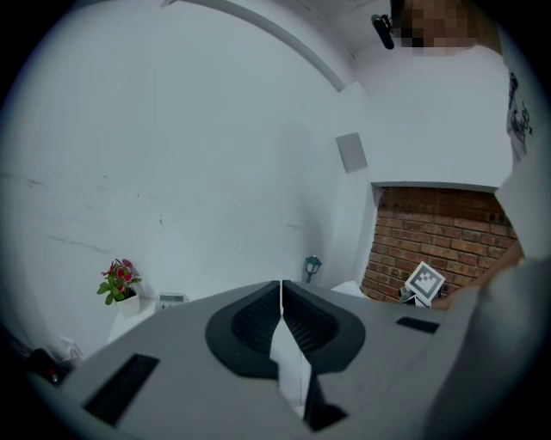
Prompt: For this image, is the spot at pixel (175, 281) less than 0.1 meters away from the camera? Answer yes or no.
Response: no

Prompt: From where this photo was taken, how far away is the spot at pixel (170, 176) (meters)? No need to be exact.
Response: 0.29 meters

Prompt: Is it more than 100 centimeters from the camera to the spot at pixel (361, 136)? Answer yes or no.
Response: no

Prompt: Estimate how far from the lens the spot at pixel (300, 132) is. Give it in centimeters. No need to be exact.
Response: 54 centimeters

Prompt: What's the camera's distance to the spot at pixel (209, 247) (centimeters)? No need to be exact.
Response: 38 centimeters

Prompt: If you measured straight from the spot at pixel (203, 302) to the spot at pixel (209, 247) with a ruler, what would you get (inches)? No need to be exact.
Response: 14 inches

